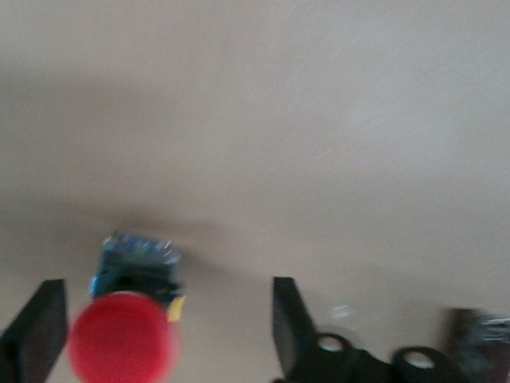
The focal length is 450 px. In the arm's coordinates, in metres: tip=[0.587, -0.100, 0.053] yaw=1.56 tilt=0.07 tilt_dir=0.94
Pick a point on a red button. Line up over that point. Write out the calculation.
Red button: at (122, 344)
Where the gripper would land: (170, 282)
Offset right in the picture ≈ -0.016 m
Offset up in the picture ≈ -0.008 m
Picture right, in the arm's axes = (cos(yaw), sin(yaw)) = (cos(1.56), sin(1.56)) = (0.011, 1.000)
Picture up, in the arm's axes = (-sin(yaw), cos(yaw)) = (-1.000, 0.011)
Move = offset right × picture right + offset up × picture up = -0.016 × (0.011, 1.000) + (-0.008) × (-1.000, 0.011) = (0.008, -0.016) m
Goal = tip + move = (0.587, -0.100) + (0.008, -0.016) = (0.595, -0.116) m
Length of the move = √(0.008² + (-0.016)²) = 0.018 m
Lined up before moving (within 0.02 m)? 0.018 < 0.02, so yes
